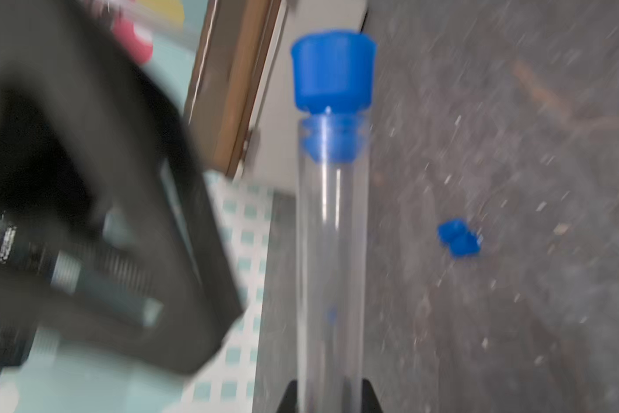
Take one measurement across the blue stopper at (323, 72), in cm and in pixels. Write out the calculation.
Real span ≈ 1.6 cm
Opposite edges: (293, 73), (373, 71)
Apparent span = sqrt((373 - 293)^2 + (73 - 71)^2) = 80 px
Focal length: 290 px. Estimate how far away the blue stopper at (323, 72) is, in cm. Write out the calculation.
Distance from the camera = focal length * real span / apparent span = 290 * 1.6 / 80 = 5.8 cm
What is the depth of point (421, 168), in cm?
30.0
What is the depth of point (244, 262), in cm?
67.1
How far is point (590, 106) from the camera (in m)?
0.184
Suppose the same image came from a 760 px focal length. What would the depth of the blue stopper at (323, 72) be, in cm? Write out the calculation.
Distance from the camera = focal length * real span / apparent span = 760 * 1.6 / 80 = 15.2 cm
